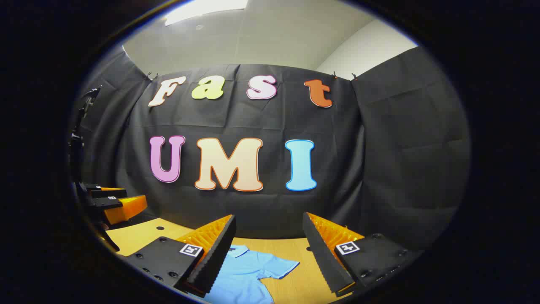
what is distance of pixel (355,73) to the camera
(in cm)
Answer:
103.8
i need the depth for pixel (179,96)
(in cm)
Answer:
65.3
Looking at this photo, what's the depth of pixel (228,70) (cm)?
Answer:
81.5
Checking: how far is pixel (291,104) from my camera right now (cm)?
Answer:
82.9
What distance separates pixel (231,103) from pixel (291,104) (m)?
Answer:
0.388
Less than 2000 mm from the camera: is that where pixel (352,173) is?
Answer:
yes
